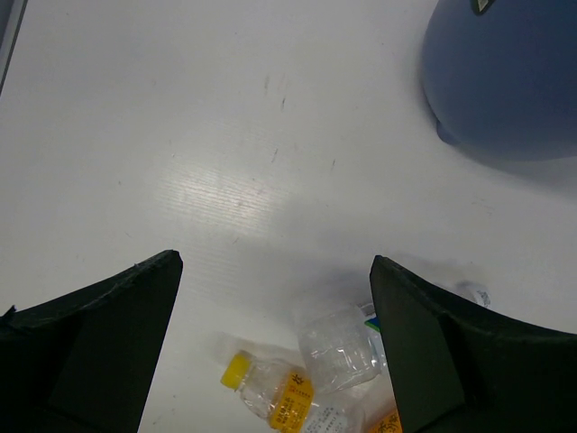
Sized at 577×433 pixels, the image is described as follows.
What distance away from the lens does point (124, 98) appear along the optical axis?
0.380m

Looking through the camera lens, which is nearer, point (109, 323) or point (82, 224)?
point (109, 323)

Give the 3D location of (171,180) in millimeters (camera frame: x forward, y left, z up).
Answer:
(381, 126, 42)

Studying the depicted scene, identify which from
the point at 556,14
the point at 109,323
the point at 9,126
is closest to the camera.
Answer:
the point at 109,323

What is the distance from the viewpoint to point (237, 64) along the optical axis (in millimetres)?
382

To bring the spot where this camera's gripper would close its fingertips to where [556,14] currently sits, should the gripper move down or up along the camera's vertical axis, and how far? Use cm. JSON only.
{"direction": "up", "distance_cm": 12.0}

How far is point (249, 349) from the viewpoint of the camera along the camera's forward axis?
0.384 m

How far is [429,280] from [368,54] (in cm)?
25.6

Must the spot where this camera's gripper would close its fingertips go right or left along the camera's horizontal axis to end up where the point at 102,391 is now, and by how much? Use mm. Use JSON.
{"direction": "left", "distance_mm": 42}

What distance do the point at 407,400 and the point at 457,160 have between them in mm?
342

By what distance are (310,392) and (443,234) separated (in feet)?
0.711

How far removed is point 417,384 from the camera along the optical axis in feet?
0.310

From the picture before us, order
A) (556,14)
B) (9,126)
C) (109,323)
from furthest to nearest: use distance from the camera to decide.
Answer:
(9,126), (556,14), (109,323)

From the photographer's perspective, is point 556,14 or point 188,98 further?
point 188,98

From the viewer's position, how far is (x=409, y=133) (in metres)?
0.386

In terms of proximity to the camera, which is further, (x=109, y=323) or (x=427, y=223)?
(x=427, y=223)

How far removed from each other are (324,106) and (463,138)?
0.145 meters

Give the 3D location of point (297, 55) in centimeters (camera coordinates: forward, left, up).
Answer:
(38.4, -1.0, 17.9)

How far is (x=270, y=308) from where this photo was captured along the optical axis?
385 mm

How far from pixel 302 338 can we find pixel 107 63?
0.356 metres

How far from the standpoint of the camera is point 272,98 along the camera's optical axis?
0.383 m

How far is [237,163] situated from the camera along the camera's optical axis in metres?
0.383

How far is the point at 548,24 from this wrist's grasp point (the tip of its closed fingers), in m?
0.188

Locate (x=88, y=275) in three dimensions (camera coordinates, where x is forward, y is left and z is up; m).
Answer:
(0.381, 0.216, -0.060)

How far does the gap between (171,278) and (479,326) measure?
111 millimetres

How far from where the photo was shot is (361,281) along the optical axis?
0.386 m

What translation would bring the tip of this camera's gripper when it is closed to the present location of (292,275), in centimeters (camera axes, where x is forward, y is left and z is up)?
(23.5, -1.0, -4.4)
